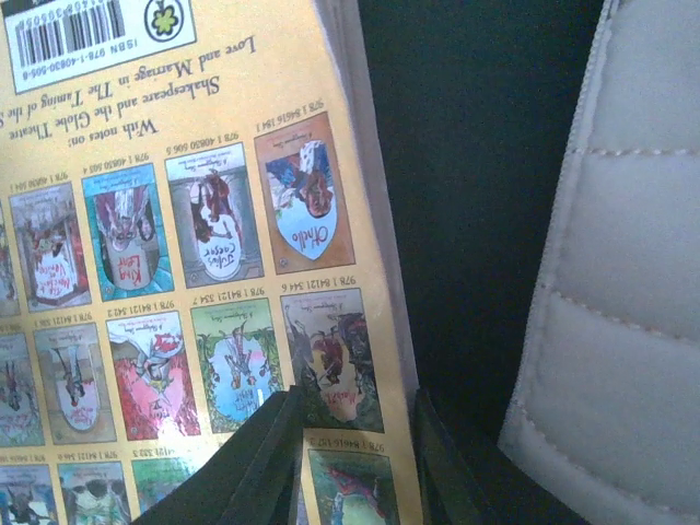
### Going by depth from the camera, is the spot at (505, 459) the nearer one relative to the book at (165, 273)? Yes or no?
Yes.

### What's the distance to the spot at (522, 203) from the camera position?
Roughly 4 inches.

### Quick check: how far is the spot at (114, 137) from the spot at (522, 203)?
Close to 4 inches.

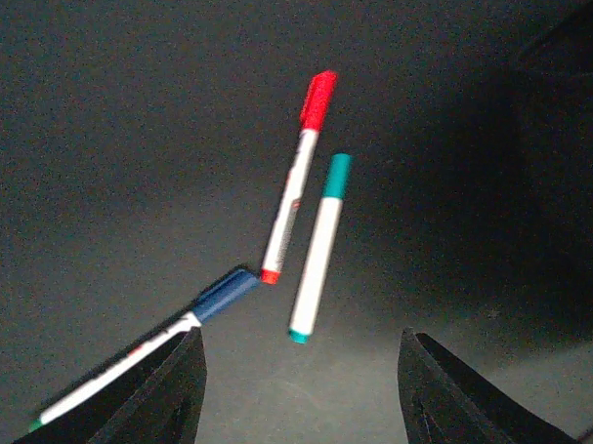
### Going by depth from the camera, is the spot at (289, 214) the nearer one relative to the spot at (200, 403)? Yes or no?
No.

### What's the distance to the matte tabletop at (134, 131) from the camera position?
Roughly 9 inches.

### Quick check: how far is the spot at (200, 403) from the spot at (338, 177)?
Close to 7 inches.

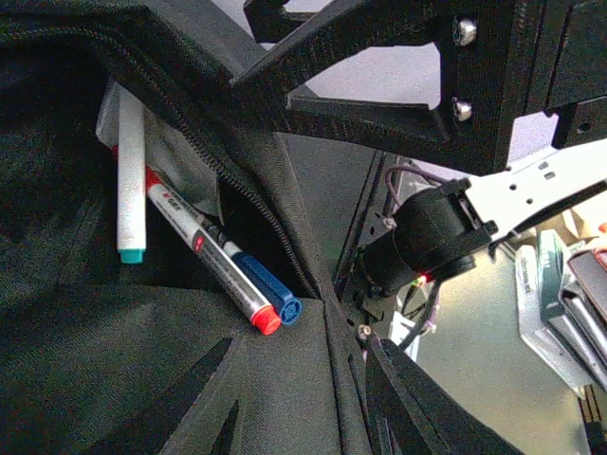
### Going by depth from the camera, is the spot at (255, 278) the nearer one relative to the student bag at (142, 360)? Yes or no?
No.

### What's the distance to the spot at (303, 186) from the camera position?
Roughly 18 inches.

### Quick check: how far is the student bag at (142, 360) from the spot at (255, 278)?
Close to 2 inches.

